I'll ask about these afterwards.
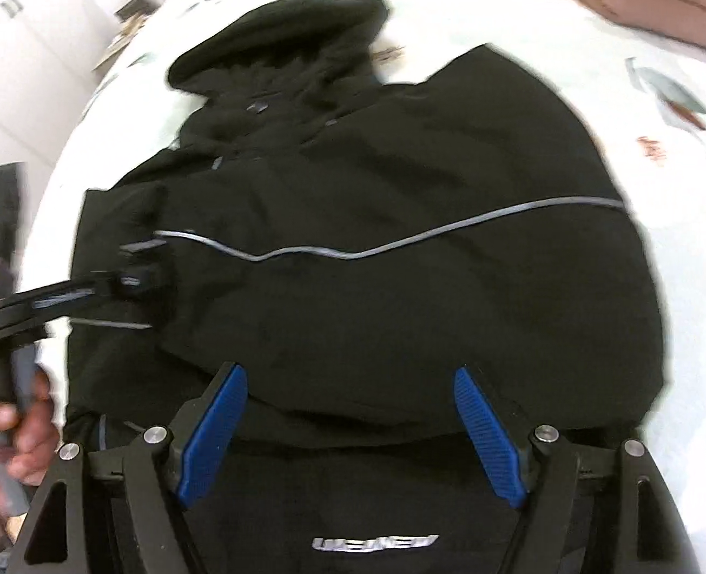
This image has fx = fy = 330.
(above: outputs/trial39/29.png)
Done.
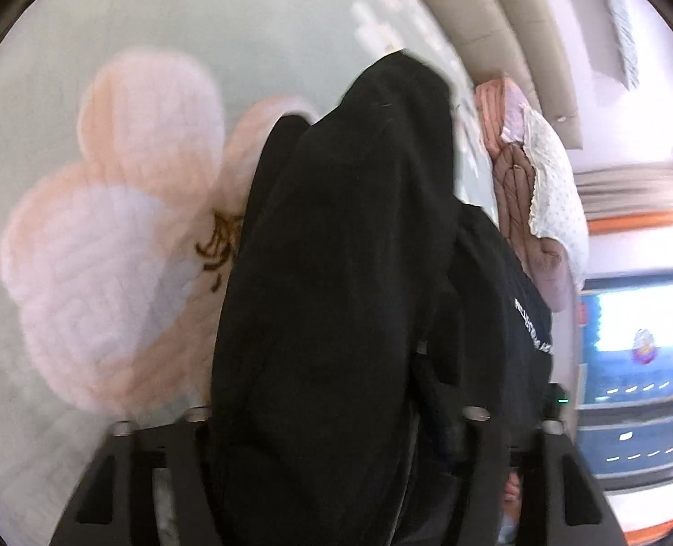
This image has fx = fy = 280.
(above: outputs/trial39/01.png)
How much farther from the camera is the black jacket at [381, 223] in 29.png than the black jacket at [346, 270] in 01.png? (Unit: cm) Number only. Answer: 11.5
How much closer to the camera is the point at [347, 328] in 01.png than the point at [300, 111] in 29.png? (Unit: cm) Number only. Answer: 18.7
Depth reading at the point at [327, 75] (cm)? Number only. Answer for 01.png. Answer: 22.7
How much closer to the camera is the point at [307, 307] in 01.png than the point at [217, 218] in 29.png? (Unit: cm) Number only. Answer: 14.7
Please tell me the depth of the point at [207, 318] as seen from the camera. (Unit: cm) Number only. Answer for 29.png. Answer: 21.5
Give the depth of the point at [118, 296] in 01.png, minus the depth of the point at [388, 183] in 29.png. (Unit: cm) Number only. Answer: -12.9
